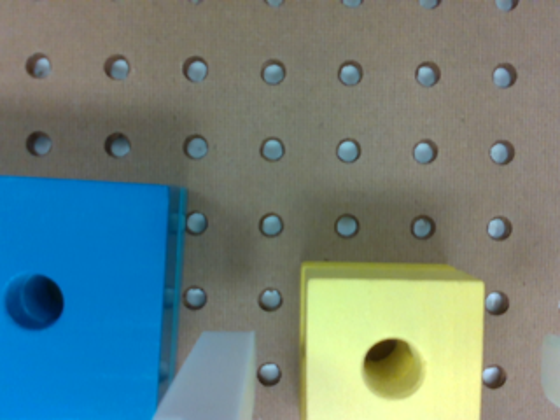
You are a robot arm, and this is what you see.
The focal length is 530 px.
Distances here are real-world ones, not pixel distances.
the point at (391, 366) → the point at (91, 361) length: 0.088 m
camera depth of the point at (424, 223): 0.178 m
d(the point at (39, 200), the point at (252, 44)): 0.080 m
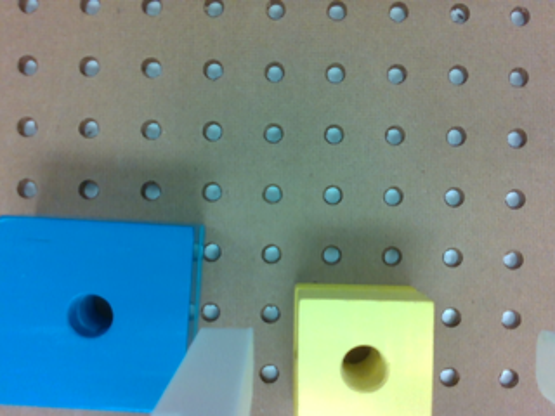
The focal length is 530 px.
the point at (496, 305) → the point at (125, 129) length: 0.168 m
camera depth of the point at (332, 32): 0.218 m
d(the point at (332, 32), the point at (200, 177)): 0.080 m
